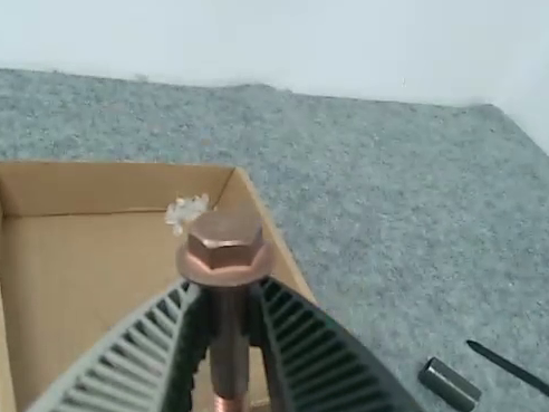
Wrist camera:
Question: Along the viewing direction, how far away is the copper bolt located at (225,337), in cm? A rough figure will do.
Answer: Somewhere near 12 cm.

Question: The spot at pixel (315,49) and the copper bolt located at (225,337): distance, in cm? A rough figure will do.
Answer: My estimate is 44 cm.

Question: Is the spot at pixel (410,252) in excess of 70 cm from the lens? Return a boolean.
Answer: false

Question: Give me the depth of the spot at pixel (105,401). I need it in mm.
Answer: Estimated at 82 mm.

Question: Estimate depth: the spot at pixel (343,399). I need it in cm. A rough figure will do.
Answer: Around 8 cm.

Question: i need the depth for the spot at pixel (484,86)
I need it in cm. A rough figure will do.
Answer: That's 67 cm.

